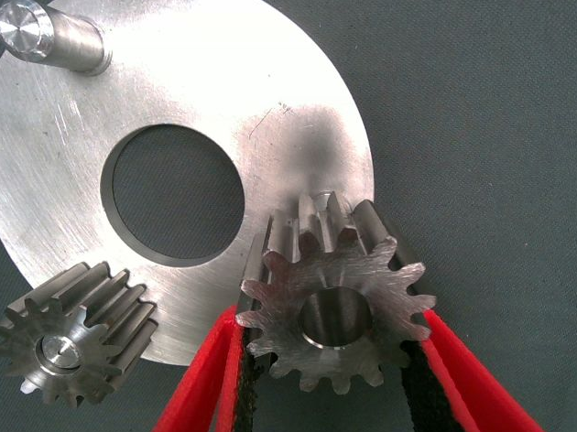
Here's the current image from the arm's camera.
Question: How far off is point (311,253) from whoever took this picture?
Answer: Looks like 7.0cm.

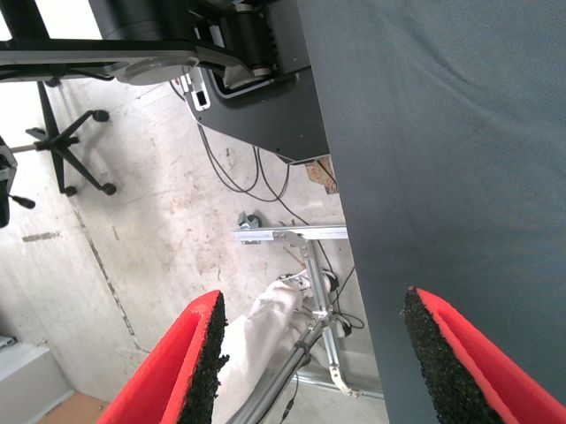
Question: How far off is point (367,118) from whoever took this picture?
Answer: Looks like 22.8cm.

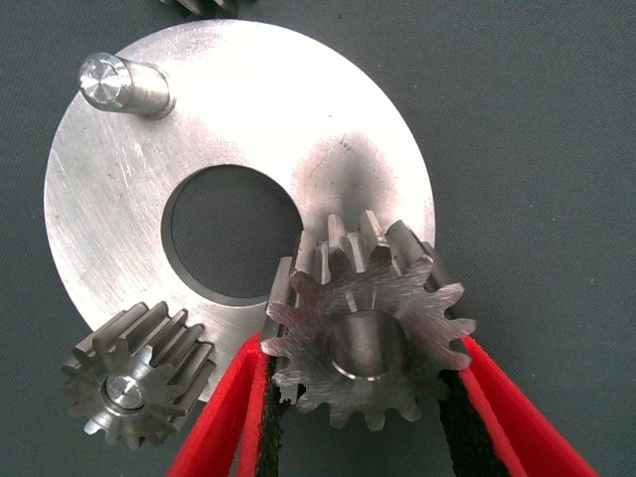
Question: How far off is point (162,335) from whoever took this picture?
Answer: Looks like 12.7cm.

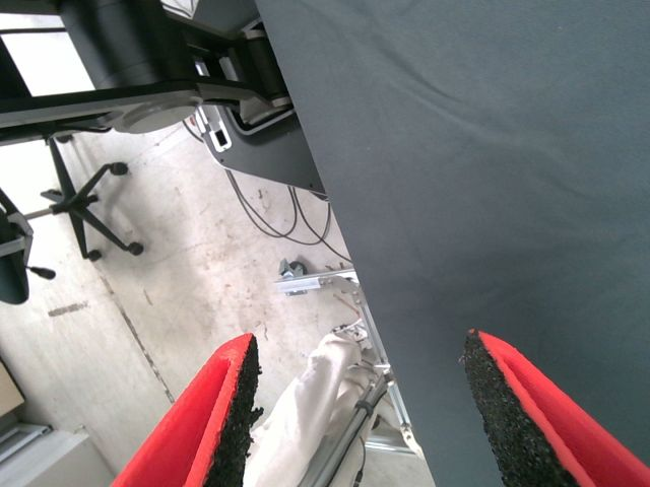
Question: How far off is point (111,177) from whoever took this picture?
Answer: Looks like 189.8cm.

